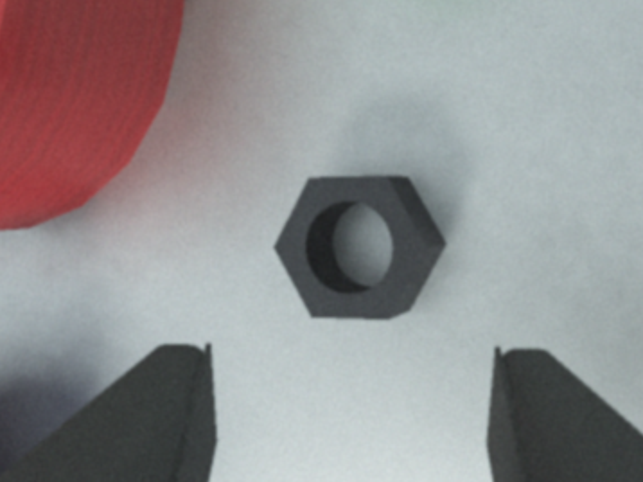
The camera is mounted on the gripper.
Work out how far the nut at pixel x=318, y=258 is from the camera's viewpoint. No need to be exact. Reply in plain English.

Close to 7 inches.

Tell me how far into the scene the spot at pixel x=176, y=261 sits, measured from the camera. No need to be exact. Reply in plain English.

Close to 8 inches.

From this vantage point, how far off is the spot at pixel x=597, y=295? No need to be exact. Reply in plain English.

The spot at pixel x=597, y=295 sits about 7 inches away.

How far is the spot at pixel x=227, y=205 from me, looking through this camera? No need to be exact. Reply in plain English.

I'd say 8 inches.

If I'm looking through this camera, how far away is the spot at pixel x=239, y=387? No need to be exact. Reply in plain English.

I'd estimate 8 inches.

So how far away from us is the spot at pixel x=467, y=294 in this picture? No need to be exact. Reply in plain English.

It's roughly 7 inches from the lens.

Where along the depth axis is the spot at pixel x=293, y=135, counting from the camera? No need to be exact. Reply in plain English.

7 inches from the camera.

